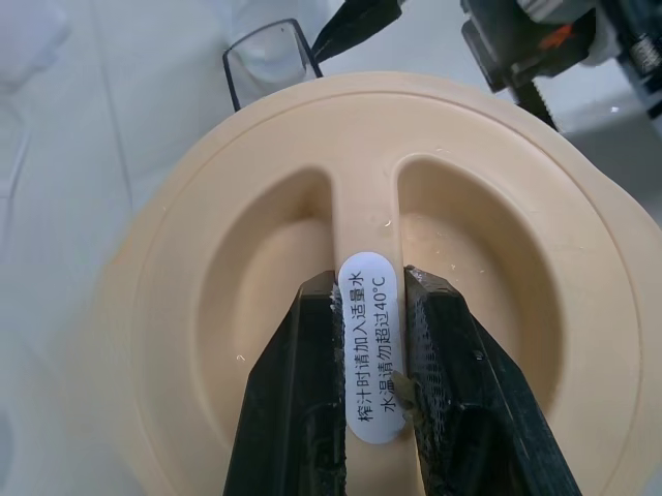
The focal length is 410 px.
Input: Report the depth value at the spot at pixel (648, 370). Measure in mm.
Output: 90
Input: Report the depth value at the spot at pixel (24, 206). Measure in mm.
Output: 371
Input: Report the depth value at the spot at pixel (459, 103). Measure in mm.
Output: 114
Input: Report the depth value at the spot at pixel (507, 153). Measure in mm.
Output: 108
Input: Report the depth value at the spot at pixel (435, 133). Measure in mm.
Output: 110
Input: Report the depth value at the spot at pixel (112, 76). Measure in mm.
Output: 376
